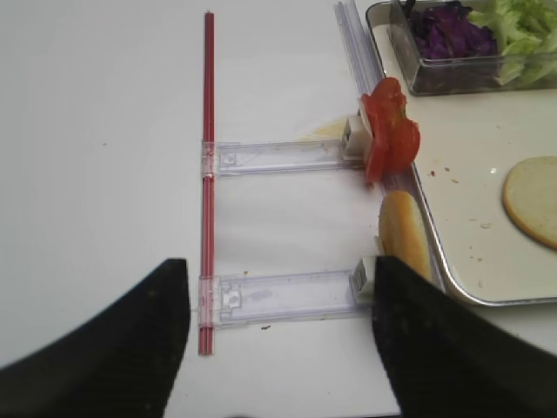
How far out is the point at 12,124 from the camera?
1.402ft

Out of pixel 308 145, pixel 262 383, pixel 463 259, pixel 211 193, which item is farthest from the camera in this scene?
pixel 308 145

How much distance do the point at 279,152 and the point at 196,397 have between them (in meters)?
0.221

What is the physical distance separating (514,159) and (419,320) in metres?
0.382

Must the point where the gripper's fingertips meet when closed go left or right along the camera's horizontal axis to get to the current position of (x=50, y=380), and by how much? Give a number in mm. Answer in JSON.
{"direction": "left", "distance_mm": 34}

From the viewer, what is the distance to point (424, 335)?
3.35 inches

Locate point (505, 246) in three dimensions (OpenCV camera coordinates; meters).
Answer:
(0.189, 0.049, 0.360)

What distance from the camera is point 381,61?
0.469 meters

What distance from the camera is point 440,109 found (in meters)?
0.446

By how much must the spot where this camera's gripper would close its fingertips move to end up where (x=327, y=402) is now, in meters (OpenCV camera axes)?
(0.032, 0.119, 0.175)

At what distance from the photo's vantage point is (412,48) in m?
0.447

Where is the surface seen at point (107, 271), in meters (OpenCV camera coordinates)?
(-0.138, 0.066, 0.344)

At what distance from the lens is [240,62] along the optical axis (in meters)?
0.482

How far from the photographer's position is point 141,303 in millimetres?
90

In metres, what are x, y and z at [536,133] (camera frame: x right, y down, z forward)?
(0.256, -0.055, 0.428)

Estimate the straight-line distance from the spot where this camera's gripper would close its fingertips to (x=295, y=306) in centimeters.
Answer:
21.9

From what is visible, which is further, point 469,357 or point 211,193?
point 211,193

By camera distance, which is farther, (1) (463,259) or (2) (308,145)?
(2) (308,145)

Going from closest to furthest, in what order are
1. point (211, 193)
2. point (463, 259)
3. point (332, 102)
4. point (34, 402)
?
point (34, 402) → point (463, 259) → point (211, 193) → point (332, 102)

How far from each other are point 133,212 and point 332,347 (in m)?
0.200

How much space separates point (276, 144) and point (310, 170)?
44 mm

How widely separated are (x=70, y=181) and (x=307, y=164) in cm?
21.9

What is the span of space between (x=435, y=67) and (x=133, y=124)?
1.004 ft

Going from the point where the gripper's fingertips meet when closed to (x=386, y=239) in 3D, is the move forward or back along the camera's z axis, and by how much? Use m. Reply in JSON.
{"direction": "forward", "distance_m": 0.179}

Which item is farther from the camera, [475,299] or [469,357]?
[475,299]

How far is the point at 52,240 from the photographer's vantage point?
358 millimetres

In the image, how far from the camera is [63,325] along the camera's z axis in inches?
12.64
